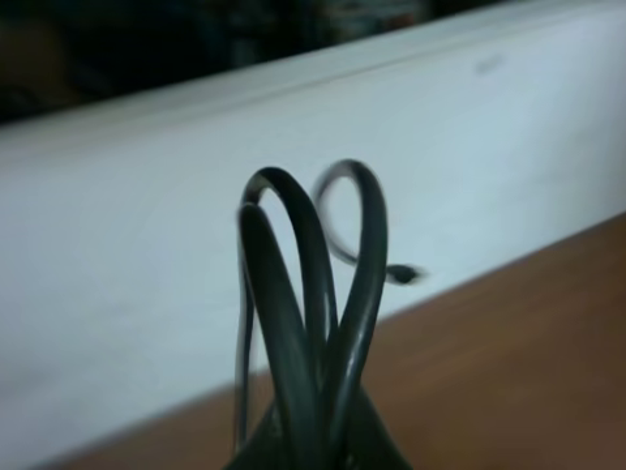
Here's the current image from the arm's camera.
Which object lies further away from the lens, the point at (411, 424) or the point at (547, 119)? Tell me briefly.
I'd go with the point at (547, 119).

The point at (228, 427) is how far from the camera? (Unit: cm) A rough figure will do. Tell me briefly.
Looks like 55 cm.

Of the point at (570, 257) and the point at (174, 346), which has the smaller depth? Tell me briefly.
The point at (174, 346) is the nearer one.

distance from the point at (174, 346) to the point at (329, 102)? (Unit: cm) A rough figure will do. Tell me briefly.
~36 cm

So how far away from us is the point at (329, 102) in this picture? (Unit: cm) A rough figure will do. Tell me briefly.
The depth is 49 cm.

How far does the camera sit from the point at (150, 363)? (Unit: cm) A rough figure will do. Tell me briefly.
The camera is 55 cm from the point at (150, 363).

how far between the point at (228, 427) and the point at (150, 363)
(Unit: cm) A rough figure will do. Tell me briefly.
13 cm

